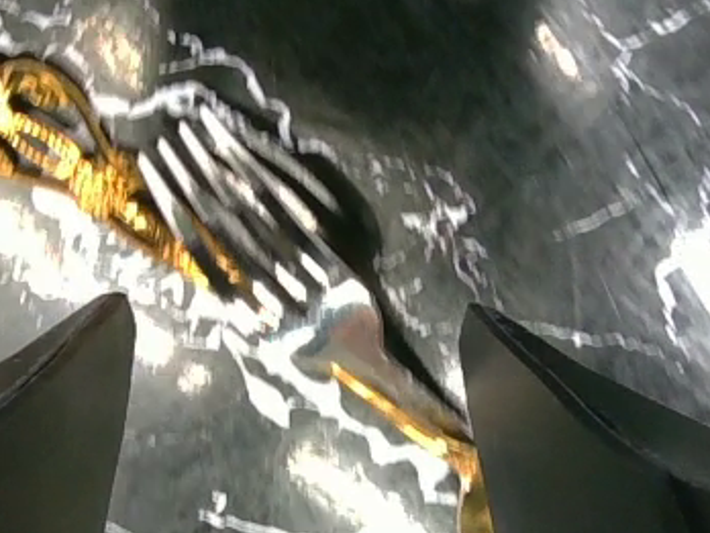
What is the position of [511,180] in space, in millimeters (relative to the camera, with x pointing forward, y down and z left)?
(149, -16, -28)

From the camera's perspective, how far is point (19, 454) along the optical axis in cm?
9.0

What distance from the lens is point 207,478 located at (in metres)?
0.20

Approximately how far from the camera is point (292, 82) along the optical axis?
0.14m

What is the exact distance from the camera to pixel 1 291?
0.538 ft

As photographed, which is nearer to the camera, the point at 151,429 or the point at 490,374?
the point at 490,374

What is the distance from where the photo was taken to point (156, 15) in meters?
0.13

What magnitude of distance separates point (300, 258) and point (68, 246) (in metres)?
0.05

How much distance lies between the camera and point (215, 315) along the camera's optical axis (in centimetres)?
16.8

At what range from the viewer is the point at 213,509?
0.21 metres

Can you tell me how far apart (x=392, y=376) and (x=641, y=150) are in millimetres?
70

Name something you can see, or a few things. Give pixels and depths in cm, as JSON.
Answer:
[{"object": "fork", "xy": [251, 203], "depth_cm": 15.1}]

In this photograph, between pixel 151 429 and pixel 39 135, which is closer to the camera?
pixel 39 135

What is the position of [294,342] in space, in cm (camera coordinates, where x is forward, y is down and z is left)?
(17.2, 1.6, 1.3)

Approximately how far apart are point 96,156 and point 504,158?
0.245 feet

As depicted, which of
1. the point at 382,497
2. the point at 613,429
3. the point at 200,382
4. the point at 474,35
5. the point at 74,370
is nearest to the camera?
the point at 613,429

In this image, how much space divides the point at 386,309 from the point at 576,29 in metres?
0.07

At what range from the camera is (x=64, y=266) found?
160 mm
